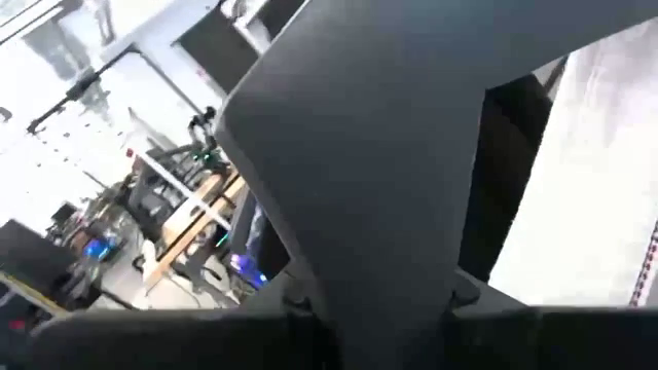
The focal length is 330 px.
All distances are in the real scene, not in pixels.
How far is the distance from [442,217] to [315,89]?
0.137ft

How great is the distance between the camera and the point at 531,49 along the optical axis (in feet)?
0.244

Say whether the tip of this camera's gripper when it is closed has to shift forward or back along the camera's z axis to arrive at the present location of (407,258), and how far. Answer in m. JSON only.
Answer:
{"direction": "back", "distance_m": 0.032}

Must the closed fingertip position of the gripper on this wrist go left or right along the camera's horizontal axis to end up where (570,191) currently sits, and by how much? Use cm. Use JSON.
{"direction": "right", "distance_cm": 10.5}

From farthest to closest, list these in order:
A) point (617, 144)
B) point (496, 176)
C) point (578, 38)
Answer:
point (496, 176) → point (617, 144) → point (578, 38)

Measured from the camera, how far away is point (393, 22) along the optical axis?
0.076 m

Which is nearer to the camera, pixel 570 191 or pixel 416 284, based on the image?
pixel 416 284

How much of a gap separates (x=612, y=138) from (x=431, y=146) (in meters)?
0.132

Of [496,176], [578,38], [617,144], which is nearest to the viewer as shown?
[578,38]

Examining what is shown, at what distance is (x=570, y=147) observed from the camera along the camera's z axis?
15.6cm

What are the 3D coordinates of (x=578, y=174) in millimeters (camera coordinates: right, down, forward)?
(118, -6, 157)

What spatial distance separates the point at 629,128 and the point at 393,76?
0.471 feet

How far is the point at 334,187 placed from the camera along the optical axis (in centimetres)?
7.6

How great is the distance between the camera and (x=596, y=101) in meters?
0.150

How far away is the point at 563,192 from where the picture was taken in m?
0.160

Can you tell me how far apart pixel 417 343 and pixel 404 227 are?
0.028 metres

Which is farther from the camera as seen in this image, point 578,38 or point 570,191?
point 570,191

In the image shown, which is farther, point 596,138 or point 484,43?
point 596,138

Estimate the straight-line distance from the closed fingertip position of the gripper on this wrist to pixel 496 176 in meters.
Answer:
0.432

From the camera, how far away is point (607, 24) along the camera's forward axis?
0.073m

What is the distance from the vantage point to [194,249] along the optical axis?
6.651ft

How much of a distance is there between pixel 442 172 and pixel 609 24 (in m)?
0.049

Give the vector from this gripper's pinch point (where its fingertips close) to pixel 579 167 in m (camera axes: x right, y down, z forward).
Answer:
(0.108, -0.029, 0.047)

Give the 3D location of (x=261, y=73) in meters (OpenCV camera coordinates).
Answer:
(-0.016, -0.025, 0.074)

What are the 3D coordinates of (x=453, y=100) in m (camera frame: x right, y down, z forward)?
(0.028, -0.020, 0.075)

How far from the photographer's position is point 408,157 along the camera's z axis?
7.6 cm
